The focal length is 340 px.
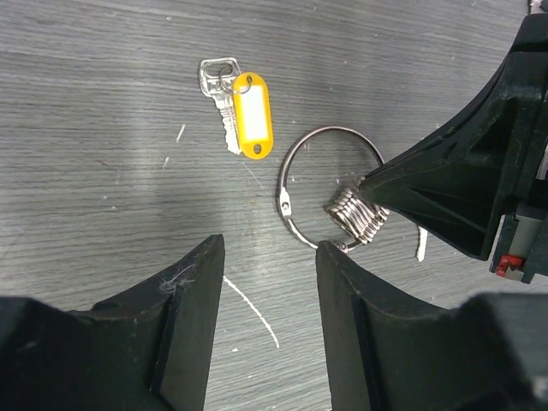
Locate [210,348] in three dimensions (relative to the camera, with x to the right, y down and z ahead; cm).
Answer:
(-2.3, 5.0, 11.9)

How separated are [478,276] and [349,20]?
25.2cm

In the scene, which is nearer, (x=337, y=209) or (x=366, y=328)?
(x=366, y=328)

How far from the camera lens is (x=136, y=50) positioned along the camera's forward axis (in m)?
0.166

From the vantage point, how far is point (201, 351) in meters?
0.105

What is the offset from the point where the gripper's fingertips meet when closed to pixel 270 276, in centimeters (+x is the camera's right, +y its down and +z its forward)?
(0.0, 2.8, 6.5)

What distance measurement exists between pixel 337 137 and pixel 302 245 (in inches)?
2.97

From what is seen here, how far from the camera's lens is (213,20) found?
18.1 cm

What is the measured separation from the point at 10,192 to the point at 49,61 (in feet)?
0.204

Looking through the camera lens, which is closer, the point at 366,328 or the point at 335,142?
the point at 366,328

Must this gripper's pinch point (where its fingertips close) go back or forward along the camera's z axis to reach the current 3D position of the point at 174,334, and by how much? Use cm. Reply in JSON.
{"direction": "back", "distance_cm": 7.4}

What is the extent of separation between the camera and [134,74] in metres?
0.167

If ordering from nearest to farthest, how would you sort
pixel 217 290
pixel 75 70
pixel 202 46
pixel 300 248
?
pixel 217 290
pixel 75 70
pixel 202 46
pixel 300 248

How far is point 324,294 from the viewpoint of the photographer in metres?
0.124

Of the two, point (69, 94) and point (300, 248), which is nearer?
point (69, 94)

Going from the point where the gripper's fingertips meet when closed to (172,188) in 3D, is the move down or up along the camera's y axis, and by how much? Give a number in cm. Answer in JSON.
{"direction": "up", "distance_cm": 2.7}

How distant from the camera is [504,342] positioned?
0.034m

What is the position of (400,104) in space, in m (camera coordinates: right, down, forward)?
(0.092, -0.075, 0.245)

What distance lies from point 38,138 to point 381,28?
0.218 metres

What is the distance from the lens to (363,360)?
2.86 inches

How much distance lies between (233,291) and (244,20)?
15.8 cm

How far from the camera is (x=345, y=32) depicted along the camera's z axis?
0.714ft

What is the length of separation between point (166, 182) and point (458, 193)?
14.9 centimetres

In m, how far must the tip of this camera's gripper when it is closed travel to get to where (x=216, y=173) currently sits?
0.063

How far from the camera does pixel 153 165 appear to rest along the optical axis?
0.577 feet

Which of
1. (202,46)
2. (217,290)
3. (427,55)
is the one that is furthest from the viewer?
(427,55)

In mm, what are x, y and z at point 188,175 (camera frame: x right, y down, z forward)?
(-47, -17, 184)
